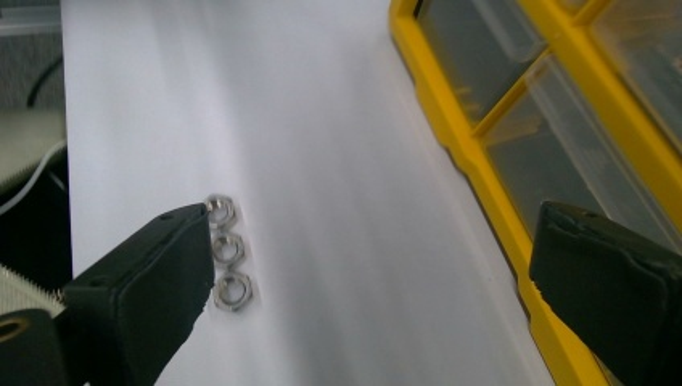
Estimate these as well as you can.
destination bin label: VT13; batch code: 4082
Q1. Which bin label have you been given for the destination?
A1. The destination bin label is VT13.

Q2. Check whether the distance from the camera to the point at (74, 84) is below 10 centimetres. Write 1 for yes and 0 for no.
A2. 0

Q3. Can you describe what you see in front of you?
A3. Three metal hex nuts lie in a row on a white surface between my dark gripper fingers, with a yellow-framed organizer with clear compartments on the right.

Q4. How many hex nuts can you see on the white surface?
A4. Three hex nuts.

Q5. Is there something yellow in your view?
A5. Yes, there is a yellow frame on the right.

